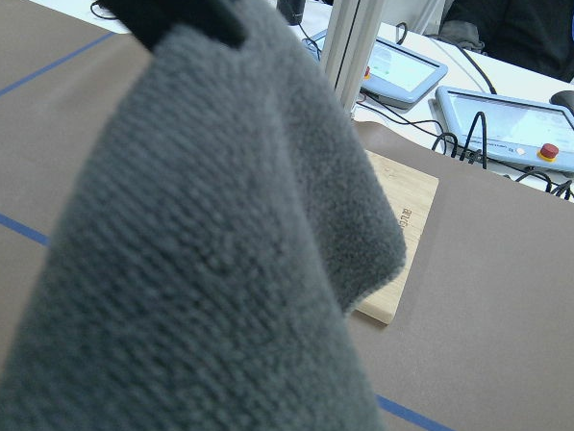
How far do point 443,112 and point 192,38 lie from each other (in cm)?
89.8

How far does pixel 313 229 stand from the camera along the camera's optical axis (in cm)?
13.2

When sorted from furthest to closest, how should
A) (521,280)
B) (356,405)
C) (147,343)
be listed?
1. (521,280)
2. (356,405)
3. (147,343)

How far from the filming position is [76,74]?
63.7cm

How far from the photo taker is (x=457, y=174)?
0.62 meters

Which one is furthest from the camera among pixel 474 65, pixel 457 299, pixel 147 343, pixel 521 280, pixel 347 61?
pixel 474 65

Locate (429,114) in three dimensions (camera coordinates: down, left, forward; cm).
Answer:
(-20.8, -29.4, 92.2)

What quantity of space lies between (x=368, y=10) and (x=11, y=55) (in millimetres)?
513

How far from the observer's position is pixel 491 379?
0.41 m

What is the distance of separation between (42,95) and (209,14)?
61.6 centimetres

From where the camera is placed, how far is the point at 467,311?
45.9 cm

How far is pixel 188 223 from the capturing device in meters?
0.07

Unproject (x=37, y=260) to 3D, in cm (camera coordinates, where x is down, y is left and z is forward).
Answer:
(4.2, 23.5, 41.8)

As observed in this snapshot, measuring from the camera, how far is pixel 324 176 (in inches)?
4.77

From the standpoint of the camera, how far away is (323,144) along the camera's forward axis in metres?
0.12

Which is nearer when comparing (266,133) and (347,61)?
(266,133)

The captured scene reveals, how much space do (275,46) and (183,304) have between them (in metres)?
0.06

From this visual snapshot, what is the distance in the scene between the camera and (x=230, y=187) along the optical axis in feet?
0.24

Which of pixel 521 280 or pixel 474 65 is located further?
pixel 474 65

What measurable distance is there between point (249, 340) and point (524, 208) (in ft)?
2.01

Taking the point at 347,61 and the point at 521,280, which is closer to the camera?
the point at 521,280

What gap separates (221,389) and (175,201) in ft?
0.10

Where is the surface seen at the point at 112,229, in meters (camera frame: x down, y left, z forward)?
(0.002, 0.026, 0.067)
